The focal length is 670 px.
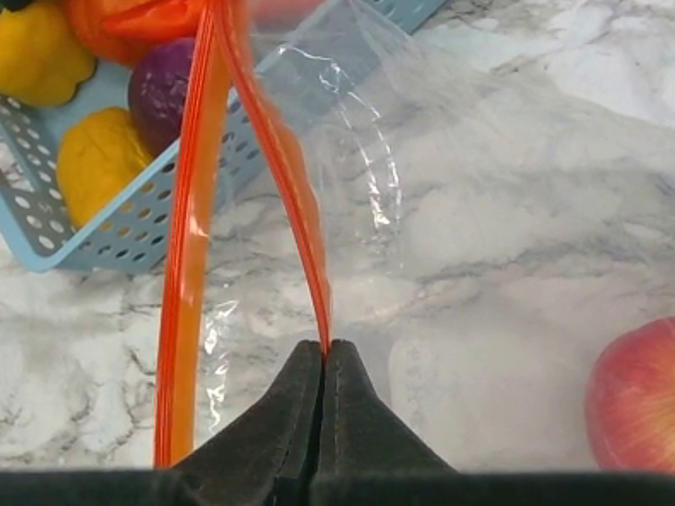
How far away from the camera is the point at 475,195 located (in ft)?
1.161

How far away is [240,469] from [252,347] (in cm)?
30.8

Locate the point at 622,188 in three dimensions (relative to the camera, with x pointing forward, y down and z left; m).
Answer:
(0.329, -0.032, -0.142)

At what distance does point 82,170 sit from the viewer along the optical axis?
0.369 m

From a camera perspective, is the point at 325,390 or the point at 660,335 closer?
the point at 325,390

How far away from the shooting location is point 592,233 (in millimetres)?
331

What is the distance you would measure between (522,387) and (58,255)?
237 millimetres

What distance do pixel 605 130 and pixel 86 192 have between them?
0.901ft

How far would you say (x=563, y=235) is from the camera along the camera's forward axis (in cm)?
33.5

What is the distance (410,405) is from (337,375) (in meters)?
0.240

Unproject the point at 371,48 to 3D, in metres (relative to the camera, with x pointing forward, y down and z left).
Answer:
(0.367, -0.111, -0.019)

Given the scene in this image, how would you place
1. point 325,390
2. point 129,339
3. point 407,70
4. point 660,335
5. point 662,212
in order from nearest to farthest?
point 325,390 < point 660,335 < point 662,212 < point 407,70 < point 129,339

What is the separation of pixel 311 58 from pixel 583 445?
0.238 m

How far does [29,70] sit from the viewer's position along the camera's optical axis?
400 mm

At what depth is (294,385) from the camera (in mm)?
111

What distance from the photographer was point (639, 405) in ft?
0.778

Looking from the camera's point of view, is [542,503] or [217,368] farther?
[217,368]

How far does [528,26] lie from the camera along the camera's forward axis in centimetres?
36.0

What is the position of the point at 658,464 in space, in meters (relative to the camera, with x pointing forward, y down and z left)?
(0.230, 0.074, -0.113)

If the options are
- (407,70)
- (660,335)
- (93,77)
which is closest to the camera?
(660,335)

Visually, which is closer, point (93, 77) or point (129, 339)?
point (129, 339)

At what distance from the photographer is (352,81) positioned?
38.3cm

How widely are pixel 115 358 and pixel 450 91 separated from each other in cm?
25.4
